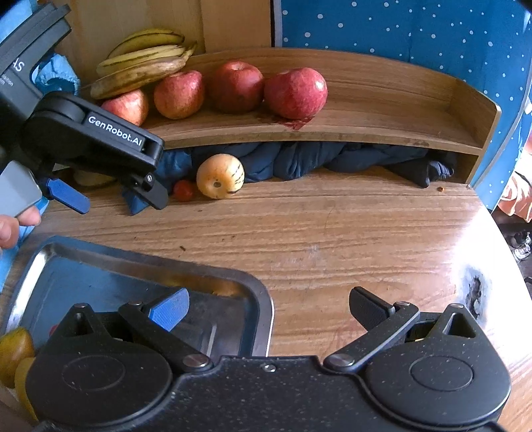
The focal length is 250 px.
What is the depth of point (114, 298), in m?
0.197
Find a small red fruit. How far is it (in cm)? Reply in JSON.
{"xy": [183, 190], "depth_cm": 26.5}
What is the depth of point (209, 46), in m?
0.256
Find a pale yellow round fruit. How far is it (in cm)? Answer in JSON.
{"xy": [220, 176], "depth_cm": 24.7}
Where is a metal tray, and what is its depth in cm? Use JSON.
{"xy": [262, 299], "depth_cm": 18.7}
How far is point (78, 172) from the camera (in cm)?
28.9
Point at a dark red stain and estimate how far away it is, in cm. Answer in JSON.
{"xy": [294, 123], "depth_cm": 25.2}
